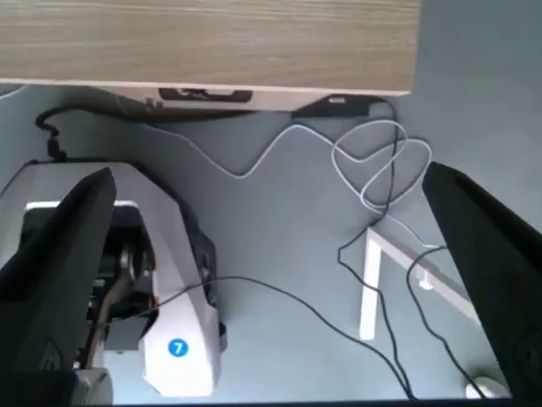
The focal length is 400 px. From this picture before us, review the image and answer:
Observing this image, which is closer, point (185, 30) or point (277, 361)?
point (185, 30)

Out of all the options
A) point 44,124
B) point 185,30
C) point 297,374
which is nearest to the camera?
point 185,30

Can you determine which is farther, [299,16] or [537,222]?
[537,222]

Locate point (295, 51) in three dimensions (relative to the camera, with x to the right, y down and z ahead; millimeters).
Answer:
(21, -134, 348)

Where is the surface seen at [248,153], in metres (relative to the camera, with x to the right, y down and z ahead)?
(-0.066, -0.139, 1.100)

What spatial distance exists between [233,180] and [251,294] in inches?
13.44

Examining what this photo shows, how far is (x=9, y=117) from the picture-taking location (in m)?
0.997

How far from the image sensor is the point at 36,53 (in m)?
0.327

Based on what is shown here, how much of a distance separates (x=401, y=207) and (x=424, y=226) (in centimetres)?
9.3

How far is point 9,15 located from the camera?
1.051ft

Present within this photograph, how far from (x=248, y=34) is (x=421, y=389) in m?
1.285

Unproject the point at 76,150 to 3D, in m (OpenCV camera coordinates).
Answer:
(-0.542, -0.148, 1.052)

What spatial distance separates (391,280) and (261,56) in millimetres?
1005

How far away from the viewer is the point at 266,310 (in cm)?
118.0

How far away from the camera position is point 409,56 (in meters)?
0.368

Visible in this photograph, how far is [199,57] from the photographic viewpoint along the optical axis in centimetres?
34.0

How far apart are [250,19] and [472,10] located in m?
1.001

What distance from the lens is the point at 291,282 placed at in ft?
3.848

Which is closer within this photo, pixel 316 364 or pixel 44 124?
pixel 44 124

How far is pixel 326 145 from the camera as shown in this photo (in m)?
1.119

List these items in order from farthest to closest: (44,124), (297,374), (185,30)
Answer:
(297,374)
(44,124)
(185,30)

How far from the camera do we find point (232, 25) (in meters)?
0.338

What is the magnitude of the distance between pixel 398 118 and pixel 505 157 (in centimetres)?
32.9
